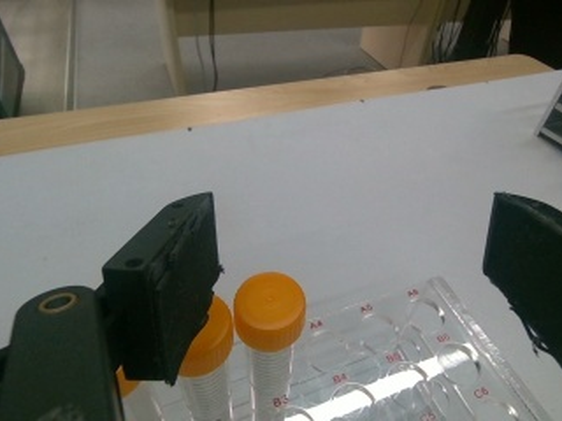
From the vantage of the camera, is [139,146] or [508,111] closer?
[139,146]

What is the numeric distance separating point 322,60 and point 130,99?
100.9cm

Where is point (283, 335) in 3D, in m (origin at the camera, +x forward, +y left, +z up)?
(0.105, -0.001, -0.035)

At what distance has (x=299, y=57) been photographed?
2110 millimetres

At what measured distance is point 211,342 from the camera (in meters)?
0.083

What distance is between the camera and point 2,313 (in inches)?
9.47

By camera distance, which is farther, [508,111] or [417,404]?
[508,111]

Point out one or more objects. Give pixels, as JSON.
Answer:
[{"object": "clear rack", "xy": [432, 351]}]

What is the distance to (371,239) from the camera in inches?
11.44

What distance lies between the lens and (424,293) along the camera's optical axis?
17.3 cm

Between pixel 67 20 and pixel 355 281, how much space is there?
281.0 cm

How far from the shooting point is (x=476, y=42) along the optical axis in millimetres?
1355

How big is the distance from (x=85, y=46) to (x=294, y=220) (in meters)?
2.316

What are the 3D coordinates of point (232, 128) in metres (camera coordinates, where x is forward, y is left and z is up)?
(0.392, 0.048, 0.083)

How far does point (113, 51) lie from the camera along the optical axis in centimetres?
210.4

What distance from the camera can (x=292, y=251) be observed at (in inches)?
11.03

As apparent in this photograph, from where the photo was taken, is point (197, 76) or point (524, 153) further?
point (197, 76)

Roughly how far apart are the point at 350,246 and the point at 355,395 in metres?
0.151
